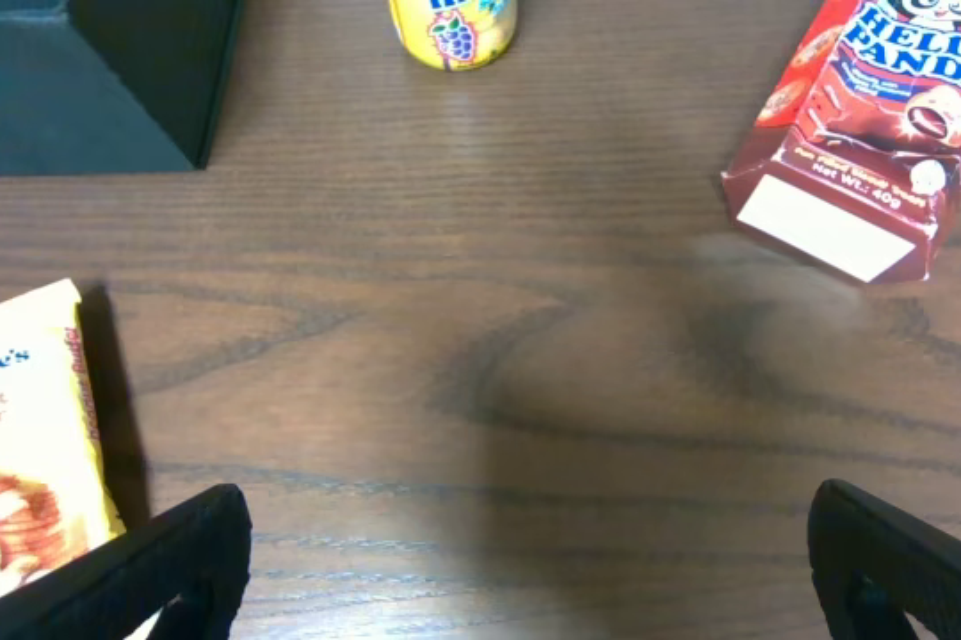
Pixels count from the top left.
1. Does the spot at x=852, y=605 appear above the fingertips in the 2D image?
no
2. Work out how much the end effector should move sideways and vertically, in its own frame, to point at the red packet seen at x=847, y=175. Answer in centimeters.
right 11.0 cm / up 3.5 cm
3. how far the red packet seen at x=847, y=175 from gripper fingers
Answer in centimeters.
16.9 cm
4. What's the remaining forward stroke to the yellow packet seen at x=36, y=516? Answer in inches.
2.3 in
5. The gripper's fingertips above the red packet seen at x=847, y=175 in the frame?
no
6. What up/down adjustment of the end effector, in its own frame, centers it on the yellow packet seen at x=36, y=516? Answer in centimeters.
down 5.5 cm
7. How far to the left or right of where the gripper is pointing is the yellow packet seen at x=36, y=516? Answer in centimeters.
left 14.5 cm
